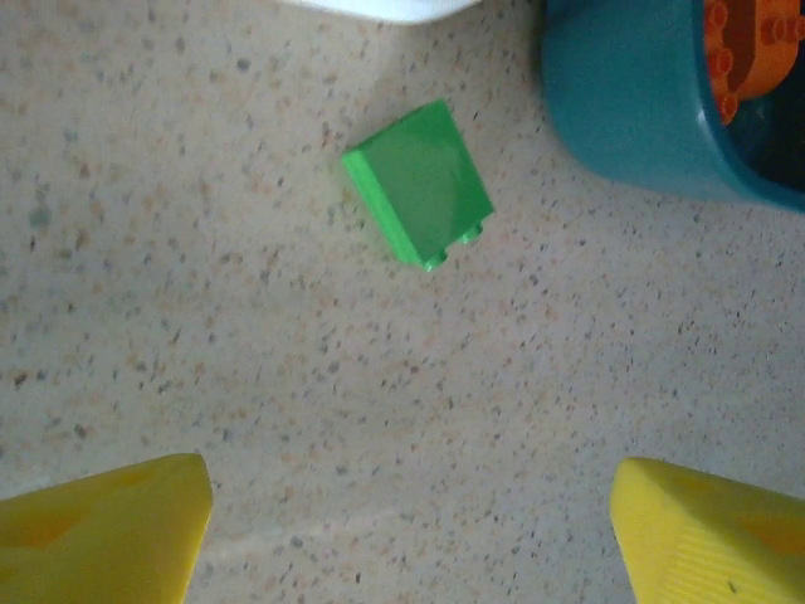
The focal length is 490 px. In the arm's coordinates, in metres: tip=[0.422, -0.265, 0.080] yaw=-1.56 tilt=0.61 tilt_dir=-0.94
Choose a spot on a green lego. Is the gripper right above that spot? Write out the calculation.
Green lego: at (415, 175)
Going straight down, the gripper lands at: (303, 388)
Gap right in the image: about 0.030 m
Gap up in the image: about 0.064 m
Image right, in the arm's axes = (cos(yaw), sin(yaw)) = (cos(-1.56), sin(-1.56)) = (0.011, -1.000)
Image up, in the arm's axes = (-sin(yaw), cos(yaw)) = (1.000, 0.011)
Move = gap right * image right + gap up * image up = 0.030 * (0.011, -1.000) + 0.064 * (1.000, 0.011) = (0.064, -0.029) m
Target = tip + move = (0.422, -0.265) + (0.064, -0.029) = (0.486, -0.294) m
Distance to move = sqrt(0.064^2 + (-0.029)^2) = 0.070 m
Lined up (within 0.02 m)? 0.070 >= 0.02, so no
